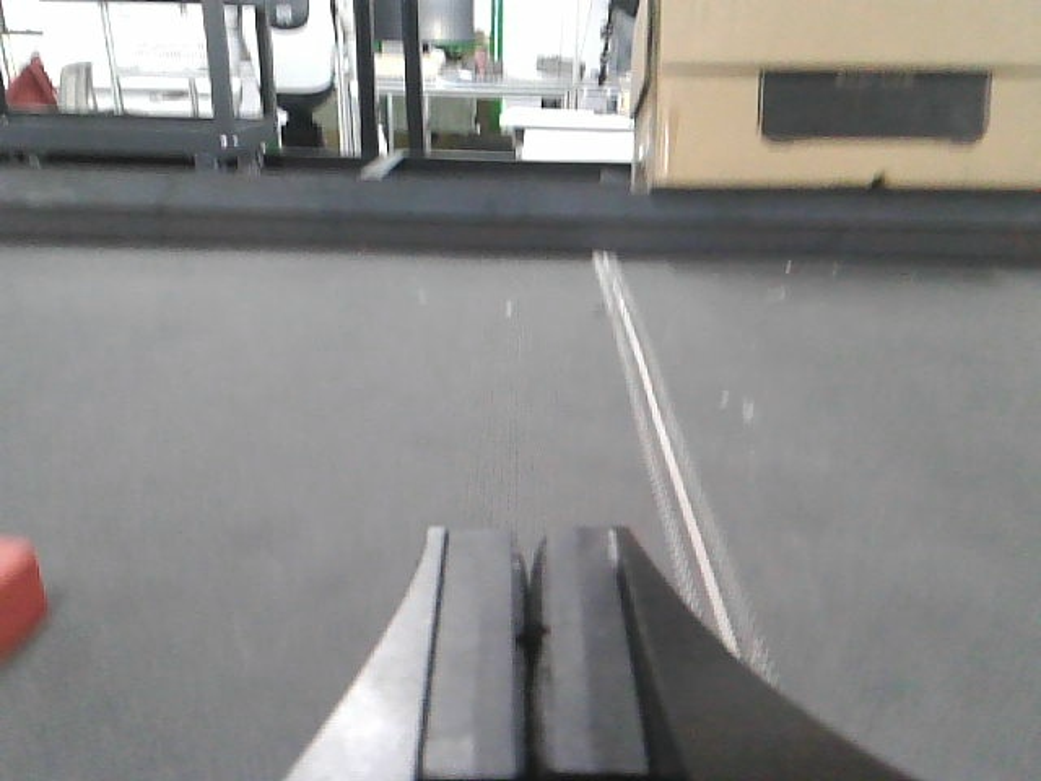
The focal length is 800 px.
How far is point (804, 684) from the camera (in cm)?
32.7
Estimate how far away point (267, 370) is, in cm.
61.3
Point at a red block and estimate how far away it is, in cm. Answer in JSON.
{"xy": [23, 601], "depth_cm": 34.1}
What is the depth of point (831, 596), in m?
0.378
